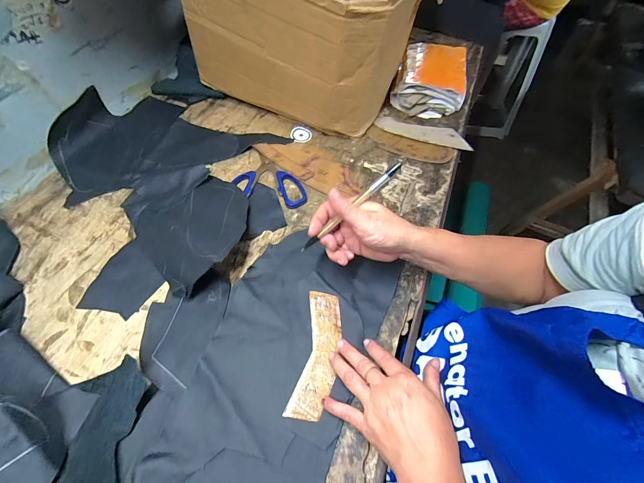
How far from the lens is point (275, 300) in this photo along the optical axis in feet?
1.253

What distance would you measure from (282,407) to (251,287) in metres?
0.145

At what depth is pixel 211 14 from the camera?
463mm

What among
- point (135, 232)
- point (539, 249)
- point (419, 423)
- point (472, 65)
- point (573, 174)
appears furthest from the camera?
point (573, 174)

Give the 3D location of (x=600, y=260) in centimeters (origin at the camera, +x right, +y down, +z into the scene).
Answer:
(25.2, 1.7, 27.0)

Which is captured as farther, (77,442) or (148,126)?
(148,126)

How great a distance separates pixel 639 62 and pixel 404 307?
62.28 inches

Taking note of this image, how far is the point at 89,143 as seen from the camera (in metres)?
0.524

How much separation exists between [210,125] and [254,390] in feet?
1.591

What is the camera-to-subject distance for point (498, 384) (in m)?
0.253

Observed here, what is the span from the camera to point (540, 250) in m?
0.361

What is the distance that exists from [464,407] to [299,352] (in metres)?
0.175

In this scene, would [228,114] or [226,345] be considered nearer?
[226,345]

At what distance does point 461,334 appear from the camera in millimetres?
315

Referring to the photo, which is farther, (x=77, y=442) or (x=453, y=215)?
(x=453, y=215)

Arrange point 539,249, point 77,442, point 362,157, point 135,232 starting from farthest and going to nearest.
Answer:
1. point 362,157
2. point 135,232
3. point 539,249
4. point 77,442

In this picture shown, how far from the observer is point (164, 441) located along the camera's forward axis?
29.2 cm

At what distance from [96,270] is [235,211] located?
0.198 m

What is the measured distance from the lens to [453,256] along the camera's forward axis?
0.337 m

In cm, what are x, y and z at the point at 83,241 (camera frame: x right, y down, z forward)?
(-33.8, 0.0, 42.4)

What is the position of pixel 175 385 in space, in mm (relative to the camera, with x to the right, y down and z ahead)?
(-156, 153, 318)

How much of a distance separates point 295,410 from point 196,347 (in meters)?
0.132

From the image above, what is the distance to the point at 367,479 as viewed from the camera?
29.6cm
